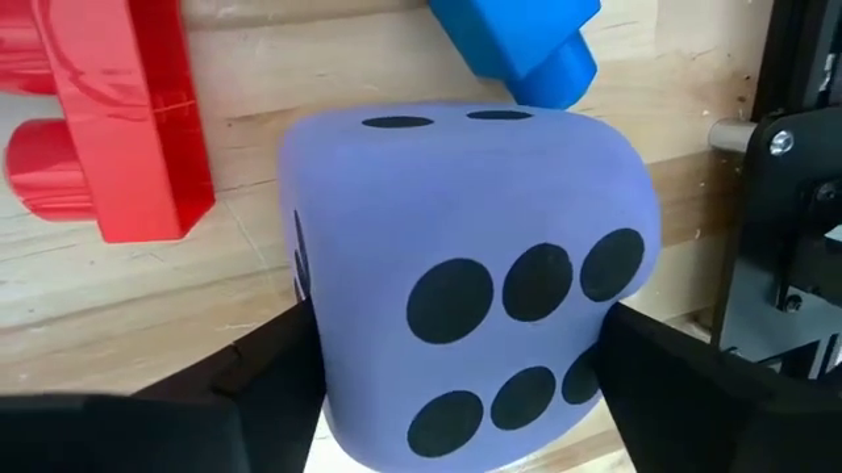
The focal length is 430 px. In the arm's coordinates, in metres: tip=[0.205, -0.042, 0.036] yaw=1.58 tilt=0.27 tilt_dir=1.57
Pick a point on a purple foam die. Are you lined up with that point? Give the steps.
Purple foam die: at (475, 263)
Going straight down, the gripper lands at: (462, 310)
Offset right in the image ≈ -0.009 m (as if seen from straight overhead; perspective puts the point's pixel right of the landing spot)
Offset up in the image ≈ 0.026 m
Image right, in the arm's axes = (cos(yaw), sin(yaw)) = (cos(1.58), sin(1.58)) = (-0.009, 1.000)
Image up, in the arm's axes = (-sin(yaw), cos(yaw)) = (-1.000, -0.009)
Move = offset right × image right + offset up × image up = -0.009 × (-0.009, 1.000) + 0.026 × (-1.000, -0.009) = (-0.026, -0.009) m
Goal = tip + move = (0.205, -0.042) + (-0.026, -0.009) = (0.179, -0.051) m
Length of the move = √((-0.026)² + (-0.009)²) = 0.028 m
Lined up (within 0.02 m)? 0.028 ≥ 0.02, so no
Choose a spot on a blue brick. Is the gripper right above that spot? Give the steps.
Blue brick: at (519, 47)
Going straight down, the gripper lands at: (462, 310)
Offset right in the image ≈ 0.021 m
Offset up in the image ≈ 0.064 m
Image right, in the arm's axes = (cos(yaw), sin(yaw)) = (cos(1.58), sin(1.58)) = (-0.009, 1.000)
Image up, in the arm's axes = (-sin(yaw), cos(yaw)) = (-1.000, -0.009)
Move = offset right × image right + offset up × image up = 0.021 × (-0.009, 1.000) + 0.064 × (-1.000, -0.009) = (-0.064, 0.020) m
Goal = tip + move = (0.205, -0.042) + (-0.064, 0.020) = (0.141, -0.022) m
Length of the move = √((-0.064)² + 0.020²) = 0.067 m
Lined up (within 0.02 m)? 0.067 ≥ 0.02, so no
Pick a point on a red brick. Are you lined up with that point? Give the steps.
Red brick: at (113, 118)
Going straight down, the gripper lands at: (462, 310)
Offset right in the image ≈ -0.074 m
Offset up in the image ≈ 0.048 m
Image right, in the arm's axes = (cos(yaw), sin(yaw)) = (cos(1.58), sin(1.58)) = (-0.009, 1.000)
Image up, in the arm's axes = (-sin(yaw), cos(yaw)) = (-1.000, -0.009)
Move = offset right × image right + offset up × image up = -0.074 × (-0.009, 1.000) + 0.048 × (-1.000, -0.009) = (-0.047, -0.074) m
Goal = tip + move = (0.205, -0.042) + (-0.047, -0.074) = (0.158, -0.116) m
Length of the move = √((-0.047)² + (-0.074)²) = 0.088 m
Lined up (within 0.02 m)? 0.088 ≥ 0.02, so no
